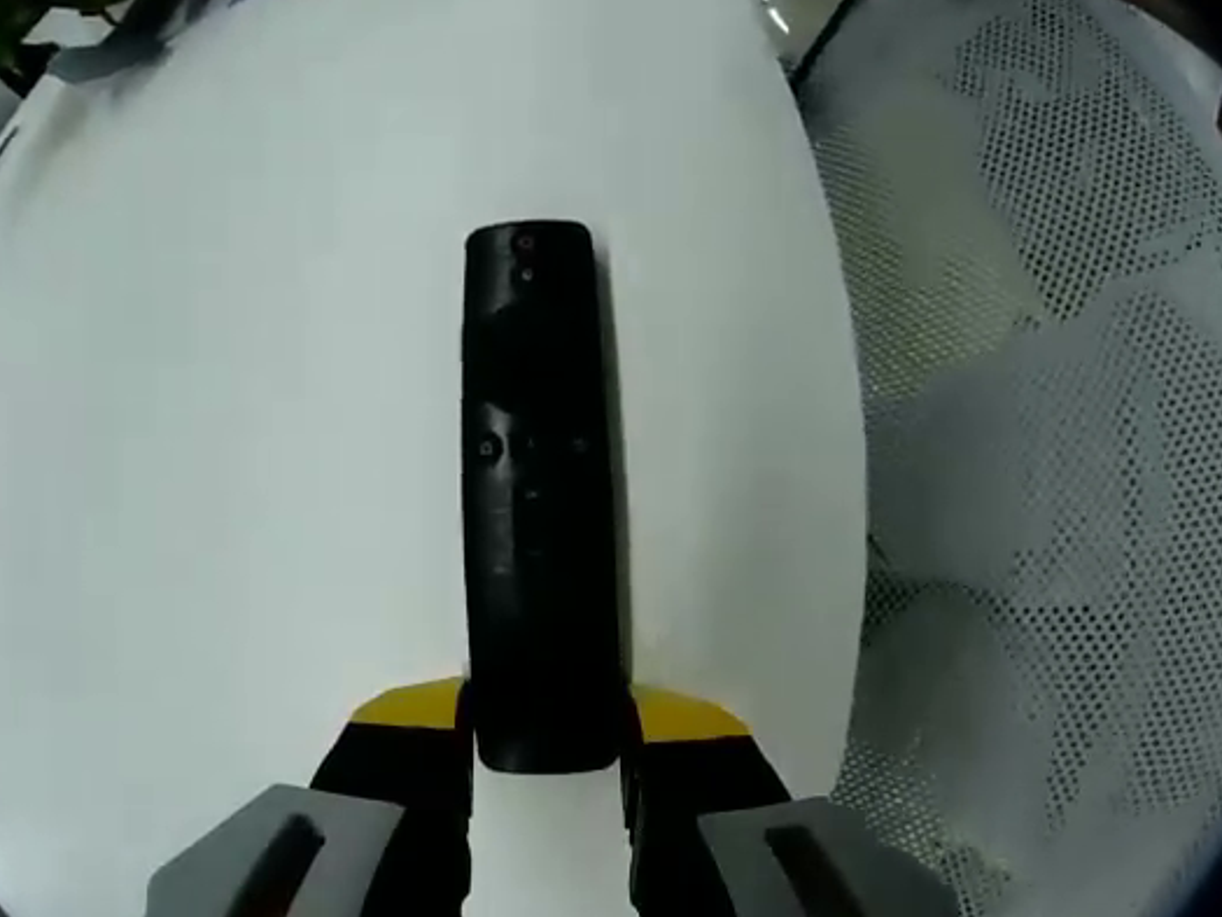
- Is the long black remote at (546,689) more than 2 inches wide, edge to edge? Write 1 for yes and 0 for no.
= 0
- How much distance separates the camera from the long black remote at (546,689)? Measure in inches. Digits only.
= 4.0
